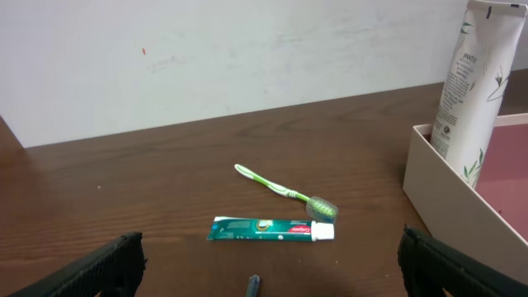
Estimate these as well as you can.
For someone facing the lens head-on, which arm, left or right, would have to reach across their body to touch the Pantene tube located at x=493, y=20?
right
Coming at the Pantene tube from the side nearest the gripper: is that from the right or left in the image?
left
